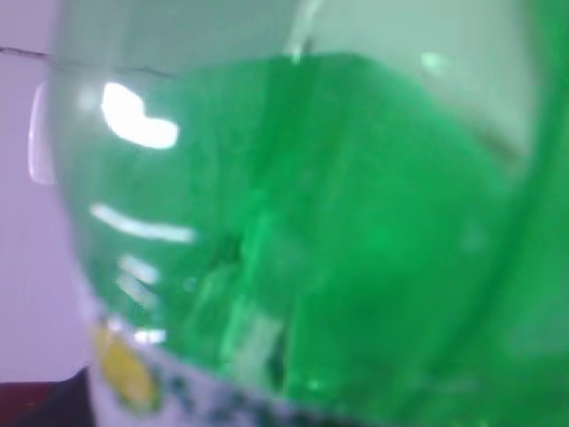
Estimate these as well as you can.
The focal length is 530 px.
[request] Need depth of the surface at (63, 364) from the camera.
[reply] Somewhere near 47.0 centimeters.
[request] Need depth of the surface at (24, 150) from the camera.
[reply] Somewhere near 39.4 centimeters.
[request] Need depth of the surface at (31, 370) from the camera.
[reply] Somewhere near 46.6 centimeters.
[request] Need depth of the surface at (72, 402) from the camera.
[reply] Somewhere near 7.7 centimeters.
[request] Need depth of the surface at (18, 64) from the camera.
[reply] Somewhere near 37.1 centimeters.
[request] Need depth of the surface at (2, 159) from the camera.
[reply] Somewhere near 39.2 centimeters.
